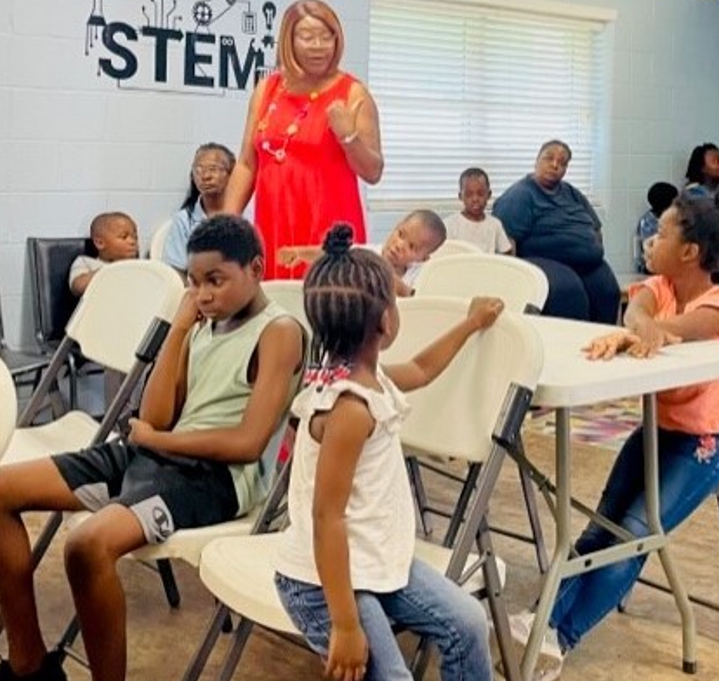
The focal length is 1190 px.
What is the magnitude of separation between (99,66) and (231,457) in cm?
320

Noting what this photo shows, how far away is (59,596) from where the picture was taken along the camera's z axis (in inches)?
114

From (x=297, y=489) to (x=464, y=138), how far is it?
4.98 m

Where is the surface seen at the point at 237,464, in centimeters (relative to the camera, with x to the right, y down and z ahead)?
(-22, 23, 215)

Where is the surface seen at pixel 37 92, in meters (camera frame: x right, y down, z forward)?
(-1.29, -0.99, 4.74)

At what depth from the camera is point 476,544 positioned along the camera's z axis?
2.06 m

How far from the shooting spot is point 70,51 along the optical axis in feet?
15.7

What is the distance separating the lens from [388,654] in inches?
64.0

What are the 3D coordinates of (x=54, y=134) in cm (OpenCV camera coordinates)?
(-123, -83, 480)

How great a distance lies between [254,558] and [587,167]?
5584 millimetres

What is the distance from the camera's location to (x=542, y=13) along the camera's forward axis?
667cm

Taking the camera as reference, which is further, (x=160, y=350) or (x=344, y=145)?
(x=344, y=145)

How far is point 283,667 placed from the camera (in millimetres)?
2499

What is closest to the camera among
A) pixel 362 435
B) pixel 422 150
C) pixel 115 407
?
pixel 362 435

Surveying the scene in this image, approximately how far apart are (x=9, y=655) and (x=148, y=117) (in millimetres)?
3303

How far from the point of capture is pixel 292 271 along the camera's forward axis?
3.12 meters

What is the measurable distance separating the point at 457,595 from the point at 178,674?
93 centimetres

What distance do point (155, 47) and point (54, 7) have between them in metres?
0.47

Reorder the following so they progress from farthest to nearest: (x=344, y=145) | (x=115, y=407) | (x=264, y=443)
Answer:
(x=344, y=145), (x=115, y=407), (x=264, y=443)

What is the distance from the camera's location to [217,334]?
7.35 feet

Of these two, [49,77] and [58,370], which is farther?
[49,77]

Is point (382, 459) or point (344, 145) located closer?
point (382, 459)

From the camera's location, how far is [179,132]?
516 cm
